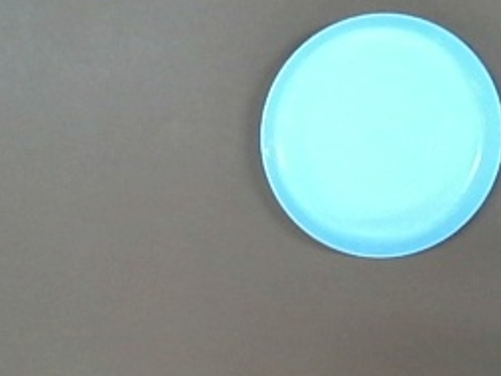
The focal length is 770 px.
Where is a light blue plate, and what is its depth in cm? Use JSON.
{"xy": [382, 122], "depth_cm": 60.1}
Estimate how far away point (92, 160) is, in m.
0.62
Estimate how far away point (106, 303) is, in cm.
63.7
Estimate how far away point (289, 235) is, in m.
0.62
